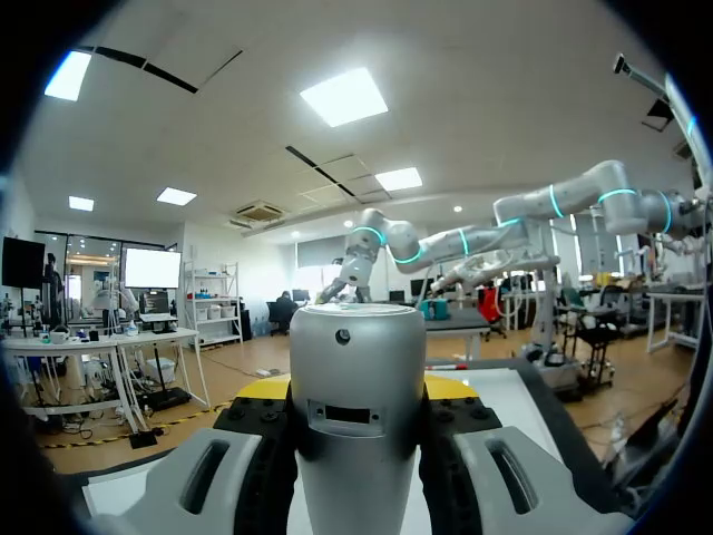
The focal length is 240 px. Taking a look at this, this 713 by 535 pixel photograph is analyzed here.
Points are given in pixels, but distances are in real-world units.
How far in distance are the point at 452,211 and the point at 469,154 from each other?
1.917m

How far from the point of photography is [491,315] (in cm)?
359.7

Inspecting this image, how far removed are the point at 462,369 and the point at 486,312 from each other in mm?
3491

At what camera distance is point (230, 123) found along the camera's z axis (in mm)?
1643

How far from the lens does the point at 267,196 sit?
137.84 inches

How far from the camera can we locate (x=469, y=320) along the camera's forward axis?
174.2 cm

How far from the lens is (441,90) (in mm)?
1492

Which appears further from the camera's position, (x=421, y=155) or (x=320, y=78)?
(x=421, y=155)

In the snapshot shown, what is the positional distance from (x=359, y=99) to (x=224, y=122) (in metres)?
1.280

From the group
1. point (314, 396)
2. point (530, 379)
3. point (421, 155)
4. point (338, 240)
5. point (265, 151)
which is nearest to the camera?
point (314, 396)

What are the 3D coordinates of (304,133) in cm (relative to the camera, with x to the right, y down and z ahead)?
(-58.8, -146.7, 206.2)

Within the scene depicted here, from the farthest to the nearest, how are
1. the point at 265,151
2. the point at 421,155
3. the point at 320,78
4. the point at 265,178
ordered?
1. the point at 265,178
2. the point at 421,155
3. the point at 265,151
4. the point at 320,78

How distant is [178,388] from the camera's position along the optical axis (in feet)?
5.561

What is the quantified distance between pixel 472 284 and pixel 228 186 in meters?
3.346

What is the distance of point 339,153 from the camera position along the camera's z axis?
8.295 ft

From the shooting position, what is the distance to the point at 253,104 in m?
1.488

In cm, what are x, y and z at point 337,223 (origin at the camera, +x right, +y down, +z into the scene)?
(-52.6, -110.4, 489.9)

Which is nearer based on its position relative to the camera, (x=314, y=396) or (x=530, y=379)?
(x=314, y=396)

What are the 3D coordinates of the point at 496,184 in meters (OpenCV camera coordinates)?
(2.262, -1.535, 3.295)

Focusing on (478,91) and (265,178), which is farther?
(265,178)

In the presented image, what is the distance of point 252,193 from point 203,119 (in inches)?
72.66

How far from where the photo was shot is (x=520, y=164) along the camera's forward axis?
2.545 meters

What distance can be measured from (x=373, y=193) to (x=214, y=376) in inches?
145.44
